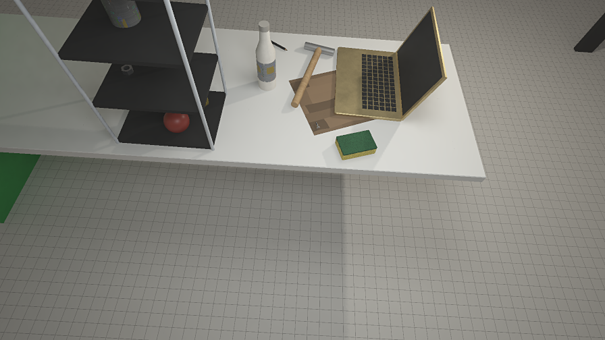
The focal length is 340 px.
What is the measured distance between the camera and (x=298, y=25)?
2.27 metres

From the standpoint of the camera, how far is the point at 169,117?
3.129 feet

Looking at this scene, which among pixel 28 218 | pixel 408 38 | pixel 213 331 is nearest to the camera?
pixel 408 38

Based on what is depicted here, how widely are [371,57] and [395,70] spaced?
103 millimetres

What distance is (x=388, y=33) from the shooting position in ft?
7.46

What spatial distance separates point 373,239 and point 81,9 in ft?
7.83

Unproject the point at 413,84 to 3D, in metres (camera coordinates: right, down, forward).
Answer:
(0.348, -0.267, 1.055)

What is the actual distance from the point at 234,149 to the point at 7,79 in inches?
31.51

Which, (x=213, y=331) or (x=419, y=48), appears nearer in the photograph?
(x=419, y=48)

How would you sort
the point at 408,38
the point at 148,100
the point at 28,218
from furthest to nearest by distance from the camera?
1. the point at 28,218
2. the point at 408,38
3. the point at 148,100

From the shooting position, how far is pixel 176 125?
37.76 inches

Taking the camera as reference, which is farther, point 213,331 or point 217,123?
point 213,331

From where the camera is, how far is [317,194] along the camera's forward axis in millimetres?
1610

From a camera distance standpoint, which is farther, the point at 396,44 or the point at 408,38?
the point at 396,44

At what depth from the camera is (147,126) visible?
1013 mm

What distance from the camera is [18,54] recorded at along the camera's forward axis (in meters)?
1.16

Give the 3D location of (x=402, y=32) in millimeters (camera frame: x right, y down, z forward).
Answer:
(681, -938, 2289)

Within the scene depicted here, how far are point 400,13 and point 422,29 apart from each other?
4.894 feet

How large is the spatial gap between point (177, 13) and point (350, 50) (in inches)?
25.07

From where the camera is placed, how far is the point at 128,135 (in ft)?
3.25

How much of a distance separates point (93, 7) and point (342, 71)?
737mm

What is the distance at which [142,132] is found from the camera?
3.281ft

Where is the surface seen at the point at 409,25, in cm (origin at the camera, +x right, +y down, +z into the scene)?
(74.0, -100.2, 233.1)
